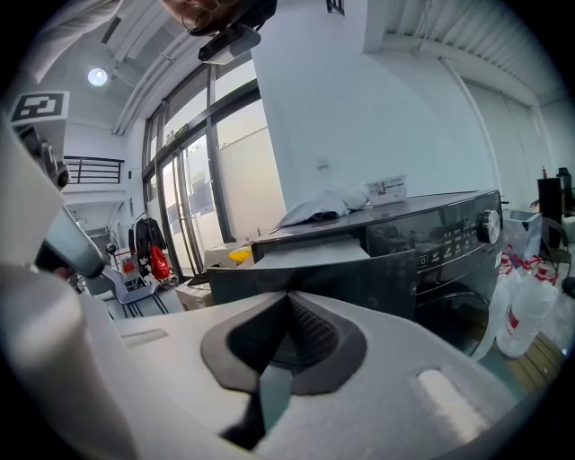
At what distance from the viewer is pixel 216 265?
1147mm

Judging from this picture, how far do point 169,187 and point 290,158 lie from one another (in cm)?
231.1

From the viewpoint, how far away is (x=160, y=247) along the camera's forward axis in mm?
1943

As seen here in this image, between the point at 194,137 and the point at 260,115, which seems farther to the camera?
the point at 194,137

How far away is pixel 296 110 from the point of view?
935 mm

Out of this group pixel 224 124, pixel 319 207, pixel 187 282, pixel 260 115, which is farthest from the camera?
pixel 224 124

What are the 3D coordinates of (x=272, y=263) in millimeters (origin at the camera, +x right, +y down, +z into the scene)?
(-20, 51, 189)

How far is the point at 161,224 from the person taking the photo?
2058 mm

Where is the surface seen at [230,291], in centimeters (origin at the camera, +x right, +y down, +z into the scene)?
(-6.0, 6.8, 13.2)

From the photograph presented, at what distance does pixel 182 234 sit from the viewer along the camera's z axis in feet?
6.170

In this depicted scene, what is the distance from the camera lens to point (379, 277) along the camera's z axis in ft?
0.327

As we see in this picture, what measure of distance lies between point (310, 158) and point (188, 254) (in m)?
2.209

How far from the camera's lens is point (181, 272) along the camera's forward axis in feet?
7.058

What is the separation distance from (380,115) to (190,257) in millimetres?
2886

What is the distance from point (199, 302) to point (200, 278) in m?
0.343

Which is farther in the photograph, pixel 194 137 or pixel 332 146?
pixel 194 137

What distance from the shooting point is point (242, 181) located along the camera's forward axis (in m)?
1.520
